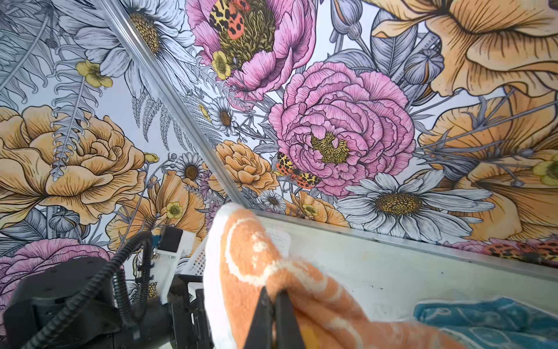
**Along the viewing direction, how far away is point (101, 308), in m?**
around 0.199 m

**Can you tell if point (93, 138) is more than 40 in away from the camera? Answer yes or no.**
no

